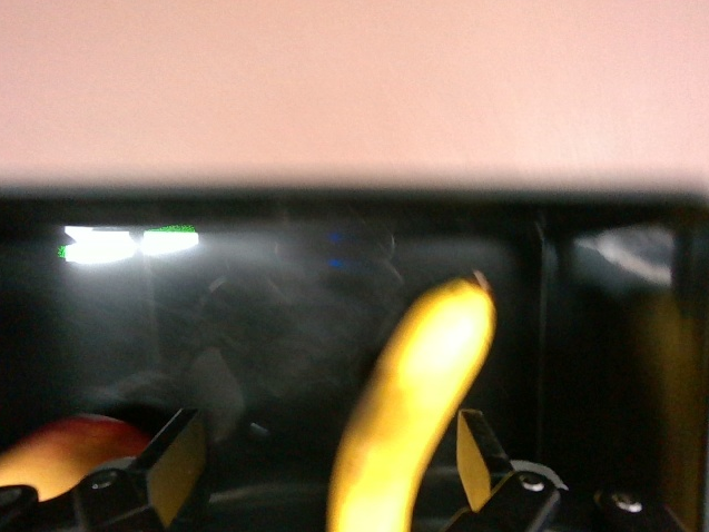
Input: Looking at this photo, is the apple at (56,453) or the box at (276,322) farther from where the picture was taken? Use a full sentence.
Output: Of the two, the apple at (56,453) and the box at (276,322), the farther is the box.
Input: What's farther from the viewpoint: the banana at (417,400) or the spot at (331,456)? Use a full sentence.
Output: Looking at the banana at (417,400) and the spot at (331,456), the one further back is the spot at (331,456).
Input: I want to know how far the spot at (222,412) is from the camera. Use a full sentence.
Output: The depth of the spot at (222,412) is 22.4 centimeters.
